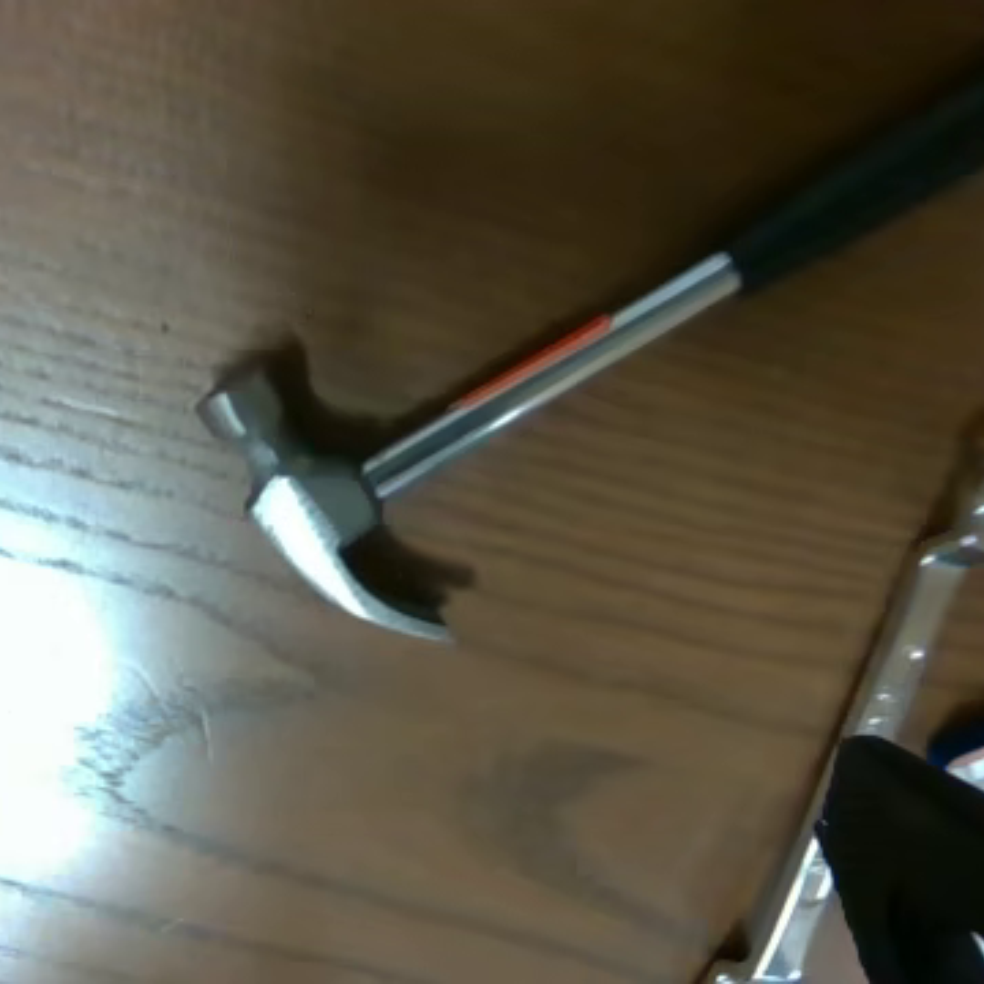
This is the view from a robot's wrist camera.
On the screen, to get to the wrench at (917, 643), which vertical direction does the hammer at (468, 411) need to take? down
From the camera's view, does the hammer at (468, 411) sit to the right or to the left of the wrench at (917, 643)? left
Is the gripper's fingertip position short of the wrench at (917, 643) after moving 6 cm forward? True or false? true
